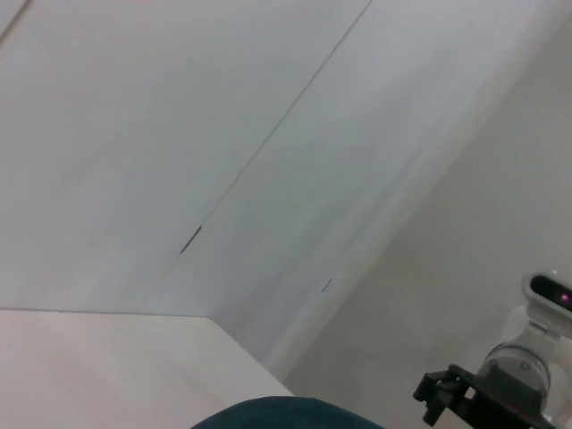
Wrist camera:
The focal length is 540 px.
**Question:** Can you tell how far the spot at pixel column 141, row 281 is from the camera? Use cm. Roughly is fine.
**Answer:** approximately 67 cm

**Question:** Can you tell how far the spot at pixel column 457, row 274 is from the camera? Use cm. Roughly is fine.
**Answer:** approximately 160 cm

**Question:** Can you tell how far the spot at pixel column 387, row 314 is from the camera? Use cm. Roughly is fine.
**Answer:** approximately 164 cm

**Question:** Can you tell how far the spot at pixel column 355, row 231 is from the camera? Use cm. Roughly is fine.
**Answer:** approximately 128 cm

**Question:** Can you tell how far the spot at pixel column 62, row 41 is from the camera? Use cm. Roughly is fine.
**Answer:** approximately 39 cm

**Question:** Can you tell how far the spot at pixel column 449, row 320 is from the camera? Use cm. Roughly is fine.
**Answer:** approximately 158 cm

